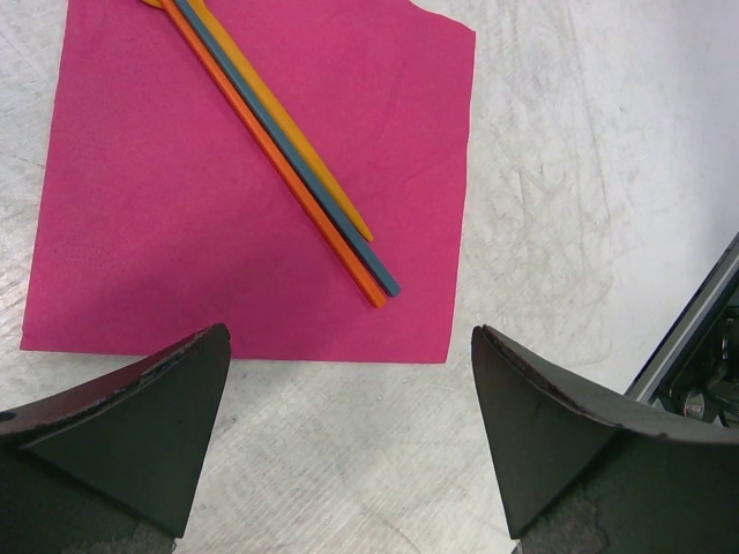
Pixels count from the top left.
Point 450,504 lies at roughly 0.267 meters from the camera.
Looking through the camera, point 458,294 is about 0.269 meters away.
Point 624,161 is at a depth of 0.343 meters.
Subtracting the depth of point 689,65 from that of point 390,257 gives -0.139 meters.
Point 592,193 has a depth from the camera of 0.326 meters.
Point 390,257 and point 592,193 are 0.178 meters apart.
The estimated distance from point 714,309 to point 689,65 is 0.213 meters.
